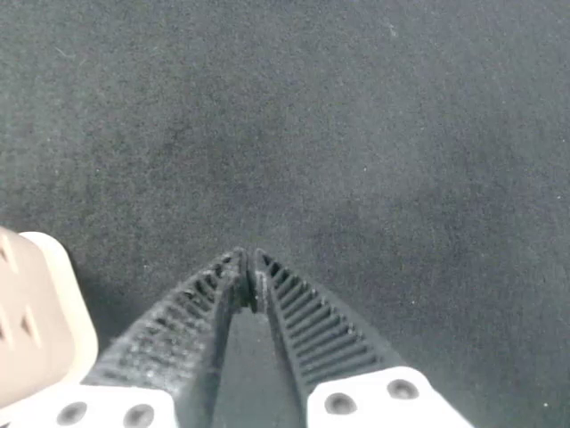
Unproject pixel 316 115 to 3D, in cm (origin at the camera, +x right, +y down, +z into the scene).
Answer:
(1.9, -4.9, 21.4)

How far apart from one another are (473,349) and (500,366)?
14mm

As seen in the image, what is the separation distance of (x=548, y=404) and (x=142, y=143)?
231mm

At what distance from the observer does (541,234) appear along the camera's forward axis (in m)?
0.206

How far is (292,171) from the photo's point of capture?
205 millimetres

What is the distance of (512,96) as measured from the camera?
0.730ft

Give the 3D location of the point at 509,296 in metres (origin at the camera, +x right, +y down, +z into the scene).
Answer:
(0.112, 0.043, 0.198)

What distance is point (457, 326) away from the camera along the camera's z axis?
0.194 meters

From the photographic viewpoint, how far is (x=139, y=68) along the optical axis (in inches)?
8.36

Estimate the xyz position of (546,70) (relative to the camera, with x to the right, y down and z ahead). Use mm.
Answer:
(149, -77, 226)

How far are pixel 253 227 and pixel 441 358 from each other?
0.353ft

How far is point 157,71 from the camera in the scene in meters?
0.212

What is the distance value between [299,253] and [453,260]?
0.252 ft

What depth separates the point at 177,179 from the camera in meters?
0.199

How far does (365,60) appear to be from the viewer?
8.78 inches

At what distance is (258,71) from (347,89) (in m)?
0.049

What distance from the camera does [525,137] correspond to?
0.218m

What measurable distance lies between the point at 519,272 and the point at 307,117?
132mm
